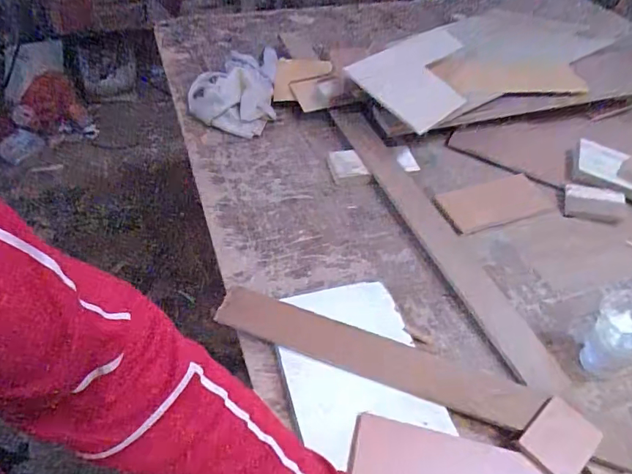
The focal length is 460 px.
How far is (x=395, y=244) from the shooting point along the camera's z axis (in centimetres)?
67.3

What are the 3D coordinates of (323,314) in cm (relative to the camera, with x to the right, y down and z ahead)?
(0.8, 9.2, 54.3)

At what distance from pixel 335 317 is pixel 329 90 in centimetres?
46.7

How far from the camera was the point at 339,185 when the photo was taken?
0.747m

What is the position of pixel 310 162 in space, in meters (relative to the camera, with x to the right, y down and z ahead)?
(-0.011, -0.127, 0.778)

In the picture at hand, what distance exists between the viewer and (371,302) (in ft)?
1.850

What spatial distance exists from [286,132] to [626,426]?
2.152ft

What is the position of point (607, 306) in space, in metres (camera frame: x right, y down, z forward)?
(0.334, 0.080, 0.542)

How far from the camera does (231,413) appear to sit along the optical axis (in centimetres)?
31.7

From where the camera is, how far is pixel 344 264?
64.1 centimetres

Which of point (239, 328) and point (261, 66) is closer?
point (239, 328)

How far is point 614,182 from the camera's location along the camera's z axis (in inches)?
30.34

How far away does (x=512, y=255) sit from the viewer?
26.81 inches

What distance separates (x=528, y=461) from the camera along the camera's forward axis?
0.448 m

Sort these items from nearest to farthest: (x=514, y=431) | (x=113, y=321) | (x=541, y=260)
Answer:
(x=113, y=321)
(x=514, y=431)
(x=541, y=260)

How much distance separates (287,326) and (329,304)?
0.197ft

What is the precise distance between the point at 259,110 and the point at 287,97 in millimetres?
70

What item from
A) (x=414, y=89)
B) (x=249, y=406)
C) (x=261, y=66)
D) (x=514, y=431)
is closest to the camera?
(x=249, y=406)

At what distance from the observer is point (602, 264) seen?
679 mm

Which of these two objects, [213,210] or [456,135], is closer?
[213,210]

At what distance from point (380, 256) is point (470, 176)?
0.830 ft

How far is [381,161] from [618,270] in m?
0.382

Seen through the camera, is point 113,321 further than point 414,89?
No
